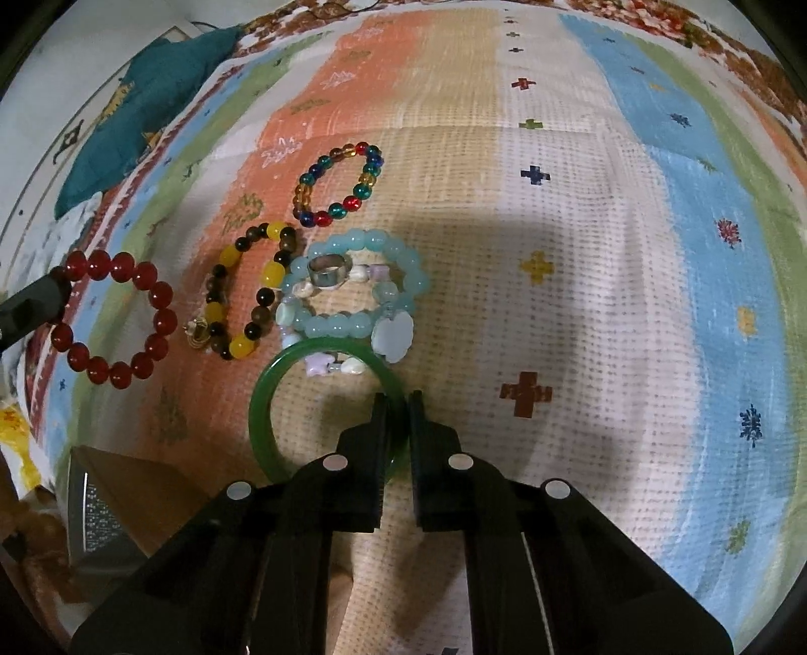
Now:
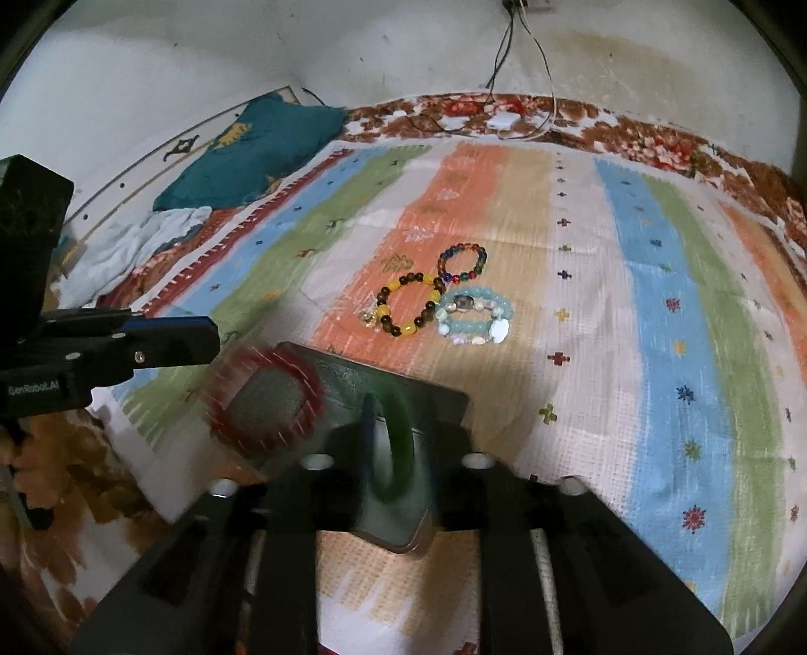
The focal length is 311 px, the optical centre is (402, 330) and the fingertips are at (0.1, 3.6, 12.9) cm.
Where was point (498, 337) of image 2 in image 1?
[392, 350]
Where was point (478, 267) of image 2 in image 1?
[362, 186]
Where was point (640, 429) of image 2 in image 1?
[672, 531]
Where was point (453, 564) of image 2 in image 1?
out of view
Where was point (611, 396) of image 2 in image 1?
[635, 476]
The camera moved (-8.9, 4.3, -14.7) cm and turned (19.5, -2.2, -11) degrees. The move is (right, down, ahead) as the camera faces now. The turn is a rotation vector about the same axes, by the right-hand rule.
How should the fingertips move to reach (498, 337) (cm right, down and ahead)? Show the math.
Match in image 1: (392, 350)
Lens distortion: small
Without the rotation = (392, 350) rotated by (-19.5, 2.2, 11) degrees = (389, 461)
Parallax in y = 461 - 337 = 124 px
Pixels from centre = 461 - 330 = 131 px
Depth = (focal length * move down - pixels from centre * move ahead) / parallax = (311 * 4.3 - 131 * (-14.7)) / 124 = (1337.3 - (-1925.7)) / 124 = 3263 / 124 = 26.3 cm
Right of the camera ~ 8.4 cm
Down from the camera ~ 0.6 cm
From the fingertips = (right, down, depth) - fingertips = (8.4, 0.6, 26.3) - (0.1, 3.6, 12.9) = (8.3, -3.0, 13.4) cm
Between the fingers? no
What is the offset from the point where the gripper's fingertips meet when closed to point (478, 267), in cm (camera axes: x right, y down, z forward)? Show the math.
Match in image 1: (362, 186)
Lens distortion: small
Without the rotation = (362, 186) rotated by (-19.5, 2.2, 11) degrees = (393, 297)
Parallax in x = 393 - 478 = -85 px
Pixels from centre = 393 - 402 = -9 px
Depth = (focal length * move right - pixels from centre * move ahead) / parallax = (311 * (-8.9) - (-9) * (-14.7)) / (-85) = (-2767.9 - 132.3) / (-85) = -2900.2 / (-85) = 34.1 cm
Right of the camera ~ 8.6 cm
Down from the camera ~ -7.1 cm
From the fingertips = (right, down, depth) - fingertips = (8.6, -7.1, 34.1) - (0.1, 3.6, 12.9) = (8.5, -10.7, 21.2) cm
Between the fingers? no
